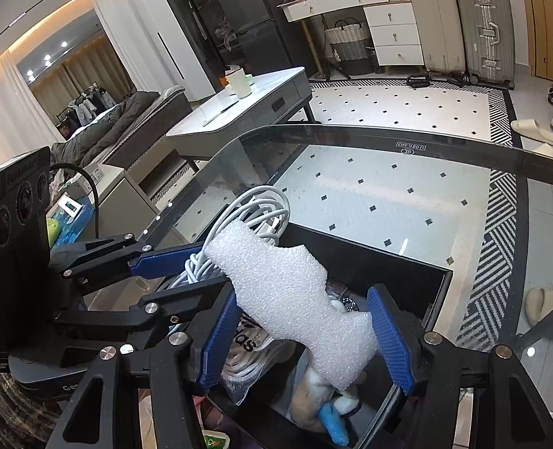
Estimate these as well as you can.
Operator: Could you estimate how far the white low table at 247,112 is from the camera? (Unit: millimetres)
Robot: 904
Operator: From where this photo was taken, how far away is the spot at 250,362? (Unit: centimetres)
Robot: 14.4
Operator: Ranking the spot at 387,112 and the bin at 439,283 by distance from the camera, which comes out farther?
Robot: spot at 387,112
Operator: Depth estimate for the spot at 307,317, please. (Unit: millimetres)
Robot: 101
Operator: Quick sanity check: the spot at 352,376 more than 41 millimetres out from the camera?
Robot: yes
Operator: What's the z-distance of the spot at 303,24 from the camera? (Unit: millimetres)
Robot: 1606
